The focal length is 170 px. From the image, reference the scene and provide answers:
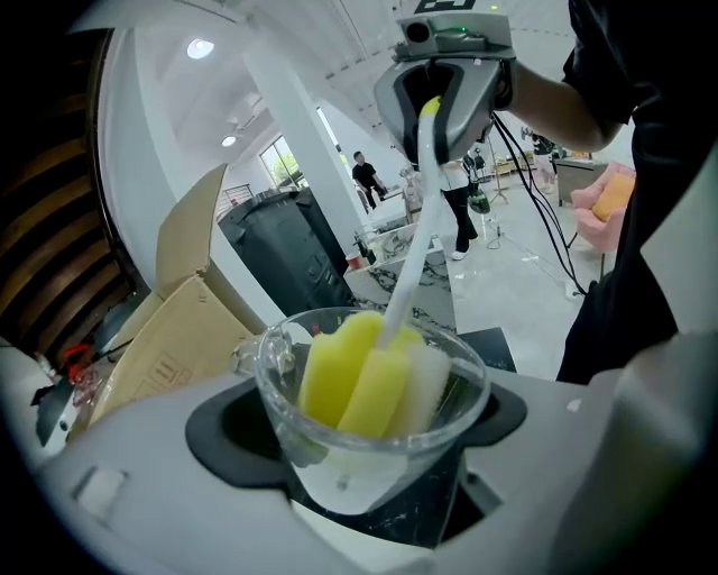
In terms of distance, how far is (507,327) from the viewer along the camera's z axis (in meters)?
1.032

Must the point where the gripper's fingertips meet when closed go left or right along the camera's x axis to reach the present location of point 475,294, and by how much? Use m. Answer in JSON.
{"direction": "right", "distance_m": 1.081}

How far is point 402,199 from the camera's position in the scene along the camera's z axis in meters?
2.072

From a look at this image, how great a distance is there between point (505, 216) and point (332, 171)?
286.0 cm

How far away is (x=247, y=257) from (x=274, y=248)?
13.8cm

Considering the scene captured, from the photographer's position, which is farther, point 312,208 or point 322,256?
point 312,208

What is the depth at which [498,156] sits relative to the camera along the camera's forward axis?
2949mm

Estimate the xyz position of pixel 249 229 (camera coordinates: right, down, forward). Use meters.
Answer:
(-0.510, -0.240, 0.678)

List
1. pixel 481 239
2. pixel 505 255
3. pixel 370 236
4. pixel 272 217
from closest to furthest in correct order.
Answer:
pixel 272 217
pixel 370 236
pixel 505 255
pixel 481 239

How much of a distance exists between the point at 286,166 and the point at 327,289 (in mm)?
5939

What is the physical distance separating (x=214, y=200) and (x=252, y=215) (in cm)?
47.0

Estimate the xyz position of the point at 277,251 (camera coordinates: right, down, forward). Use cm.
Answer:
(-40.6, -15.2, 77.2)

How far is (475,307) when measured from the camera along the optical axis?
1.329 meters

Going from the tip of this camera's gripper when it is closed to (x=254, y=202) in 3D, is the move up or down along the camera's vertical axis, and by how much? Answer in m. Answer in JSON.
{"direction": "up", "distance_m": 0.414}

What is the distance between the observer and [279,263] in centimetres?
78.5

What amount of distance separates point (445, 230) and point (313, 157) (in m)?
2.412

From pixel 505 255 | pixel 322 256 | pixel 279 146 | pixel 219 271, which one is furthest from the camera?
pixel 279 146

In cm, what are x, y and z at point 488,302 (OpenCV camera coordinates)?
(113.8, 18.5, 128.9)

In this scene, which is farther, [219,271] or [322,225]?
[322,225]

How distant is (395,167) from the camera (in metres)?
4.105

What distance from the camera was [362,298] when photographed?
2.703 feet

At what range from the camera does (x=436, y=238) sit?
690mm

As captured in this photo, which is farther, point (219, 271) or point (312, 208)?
point (312, 208)

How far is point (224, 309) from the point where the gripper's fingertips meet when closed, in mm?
334

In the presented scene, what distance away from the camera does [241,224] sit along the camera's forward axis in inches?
25.69

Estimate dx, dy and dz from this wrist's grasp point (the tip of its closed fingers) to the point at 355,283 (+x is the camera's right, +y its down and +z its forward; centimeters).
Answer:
(-3.4, -4.6, 67.4)

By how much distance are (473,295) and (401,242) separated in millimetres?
985
